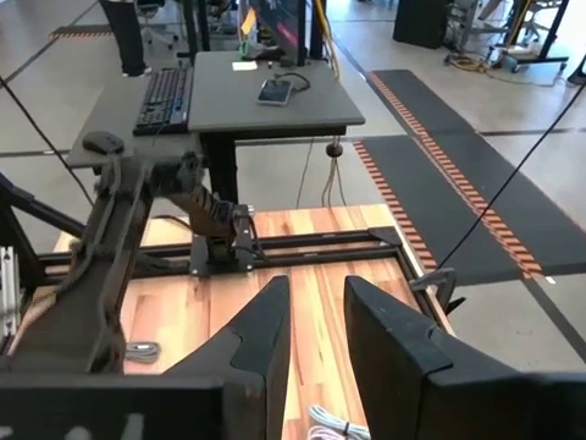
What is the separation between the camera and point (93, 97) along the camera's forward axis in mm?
3489

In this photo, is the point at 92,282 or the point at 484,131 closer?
the point at 92,282

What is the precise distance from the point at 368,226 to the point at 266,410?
2.860ft

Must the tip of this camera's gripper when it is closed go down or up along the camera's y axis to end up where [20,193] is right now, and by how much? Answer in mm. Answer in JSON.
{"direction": "up", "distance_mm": 62}

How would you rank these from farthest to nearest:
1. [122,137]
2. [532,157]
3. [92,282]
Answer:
[532,157], [122,137], [92,282]

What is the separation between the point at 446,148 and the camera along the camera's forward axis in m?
3.001

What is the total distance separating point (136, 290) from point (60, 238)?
24.1 centimetres

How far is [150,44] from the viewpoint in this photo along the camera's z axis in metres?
4.540

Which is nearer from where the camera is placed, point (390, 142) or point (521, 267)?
point (521, 267)

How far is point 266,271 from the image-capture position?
80.9cm

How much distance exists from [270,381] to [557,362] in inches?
78.46

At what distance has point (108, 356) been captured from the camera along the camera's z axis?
11.18 inches

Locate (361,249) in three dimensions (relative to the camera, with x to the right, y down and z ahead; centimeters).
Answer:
(14.7, 6.4, 84.9)

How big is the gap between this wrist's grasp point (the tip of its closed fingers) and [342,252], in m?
0.744

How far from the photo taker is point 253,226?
2.742 ft

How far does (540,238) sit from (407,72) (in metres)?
2.655

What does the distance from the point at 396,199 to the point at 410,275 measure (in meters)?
1.735

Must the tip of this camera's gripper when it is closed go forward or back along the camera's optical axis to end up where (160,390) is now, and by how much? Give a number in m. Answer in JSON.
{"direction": "back", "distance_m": 0.075}

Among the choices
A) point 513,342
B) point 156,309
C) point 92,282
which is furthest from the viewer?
point 513,342

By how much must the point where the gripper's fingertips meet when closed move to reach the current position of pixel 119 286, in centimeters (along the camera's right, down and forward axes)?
(-15.3, 3.6, 21.7)

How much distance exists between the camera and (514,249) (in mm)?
2162

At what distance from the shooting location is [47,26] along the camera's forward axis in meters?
5.060

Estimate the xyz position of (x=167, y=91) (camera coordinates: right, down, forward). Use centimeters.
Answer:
(-40.7, -41.8, 127.6)

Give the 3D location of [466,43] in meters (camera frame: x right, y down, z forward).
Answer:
(2.117, -2.147, 4.848)

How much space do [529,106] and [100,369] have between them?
4278 mm

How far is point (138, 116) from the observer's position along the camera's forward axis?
1137mm

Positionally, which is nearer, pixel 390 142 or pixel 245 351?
pixel 245 351
